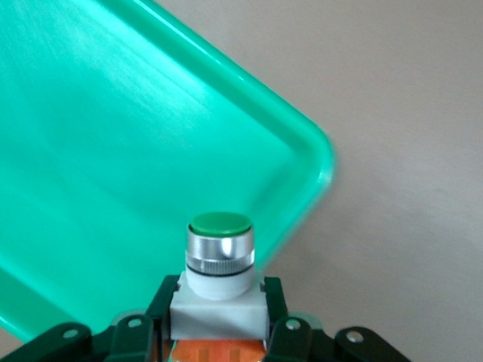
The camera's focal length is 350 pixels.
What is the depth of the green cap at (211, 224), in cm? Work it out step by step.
Actual size ≈ 2.3 cm
Opposite edges: (190, 224), (251, 224)
Size in pixels = 251 − 190 = 61 px
Depth = focal length × actual size ÷ size in pixels = 350 × 2.3 ÷ 61 = 13.2 cm
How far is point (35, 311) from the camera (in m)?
0.266
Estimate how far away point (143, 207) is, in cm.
25.7
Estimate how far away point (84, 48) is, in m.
0.236
